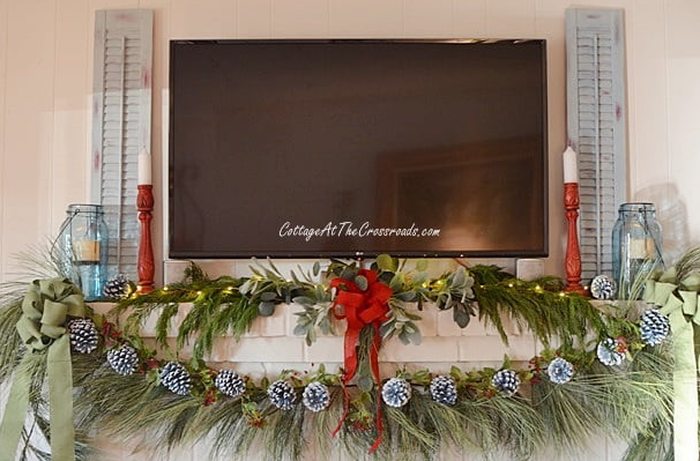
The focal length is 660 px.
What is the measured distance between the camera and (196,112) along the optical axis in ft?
6.05

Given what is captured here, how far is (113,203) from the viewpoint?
1.92 meters

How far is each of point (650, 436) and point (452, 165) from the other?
88cm

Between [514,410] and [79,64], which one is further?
[79,64]

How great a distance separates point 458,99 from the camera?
1846 millimetres

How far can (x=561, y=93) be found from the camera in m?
1.95

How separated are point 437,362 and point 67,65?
1373 mm

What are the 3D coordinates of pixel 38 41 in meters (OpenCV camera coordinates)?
(-0.93, -0.56, 1.99)

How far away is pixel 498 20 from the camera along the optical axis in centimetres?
197

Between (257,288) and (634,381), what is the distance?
0.97 meters

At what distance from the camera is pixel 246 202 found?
1.83 m

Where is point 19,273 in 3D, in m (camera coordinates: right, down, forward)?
(-0.96, 0.12, 1.94)

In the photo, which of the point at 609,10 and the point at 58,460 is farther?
the point at 609,10

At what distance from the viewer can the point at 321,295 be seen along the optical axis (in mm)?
1623

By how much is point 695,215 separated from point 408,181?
2.82ft

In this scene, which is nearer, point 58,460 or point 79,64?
point 58,460

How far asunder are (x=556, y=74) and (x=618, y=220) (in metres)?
0.47

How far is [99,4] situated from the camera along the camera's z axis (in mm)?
1980

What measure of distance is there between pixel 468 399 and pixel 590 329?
36cm

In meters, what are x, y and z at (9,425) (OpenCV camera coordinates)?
(-0.84, 0.48, 1.65)

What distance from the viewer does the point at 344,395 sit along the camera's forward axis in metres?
1.66
